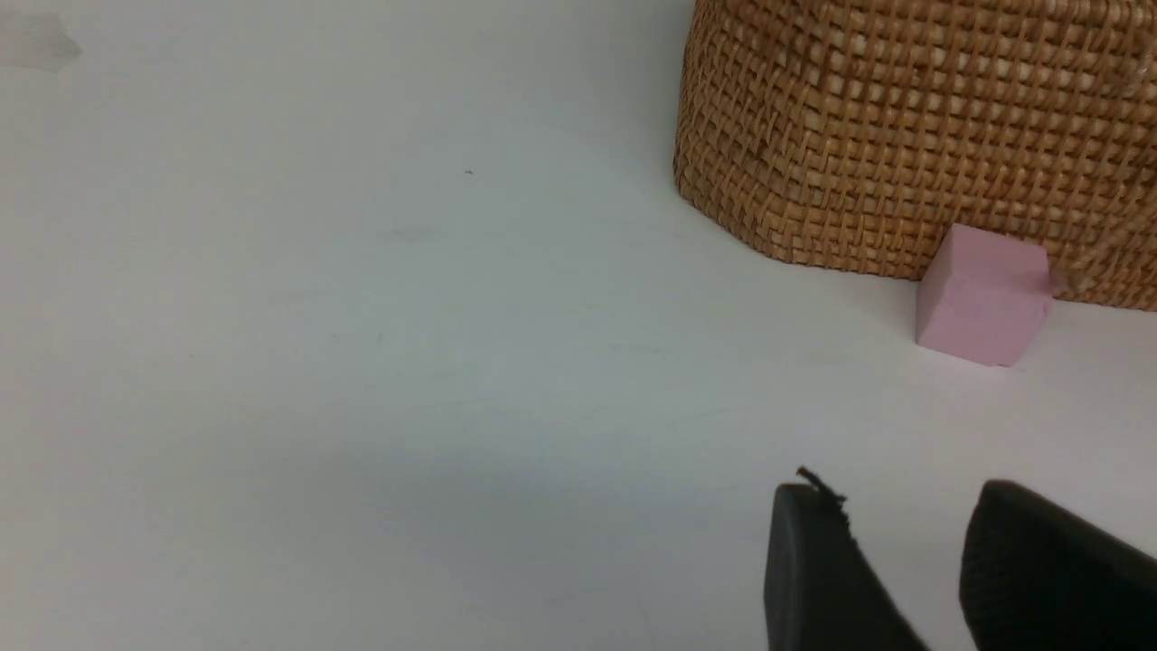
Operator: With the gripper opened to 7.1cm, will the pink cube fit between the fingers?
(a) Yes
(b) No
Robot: a
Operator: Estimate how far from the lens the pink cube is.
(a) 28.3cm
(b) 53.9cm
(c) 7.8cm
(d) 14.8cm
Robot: a
